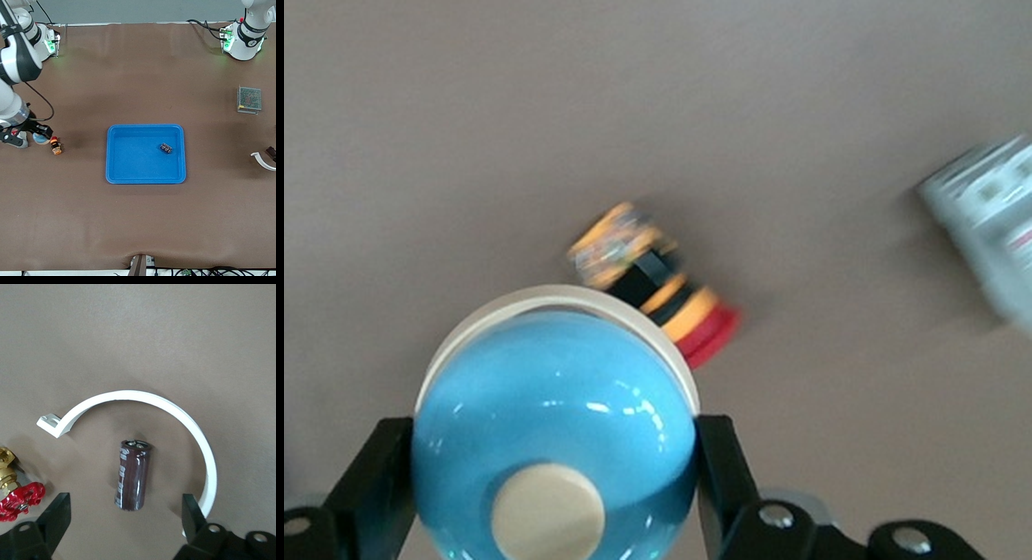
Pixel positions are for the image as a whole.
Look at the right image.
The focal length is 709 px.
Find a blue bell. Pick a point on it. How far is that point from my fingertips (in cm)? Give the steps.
Where the fingertips would meet: at (552, 445), depth ≈ 16.4 cm
Blue bell: at (560, 433), depth ≈ 12.6 cm
Ahead = object depth − fingertip depth = 12.6 − 16.4 = -3.8 cm
Right of the fingertips ≈ 0.4 cm
Down from the fingertips ≈ -1.6 cm
Distance = √(ahead² + right² + down²) = √((-3.8)² + 0.4² + (-1.6)²) = 4.1 cm
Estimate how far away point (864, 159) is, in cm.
32.6
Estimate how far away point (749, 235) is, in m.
0.33
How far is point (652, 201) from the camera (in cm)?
33.3
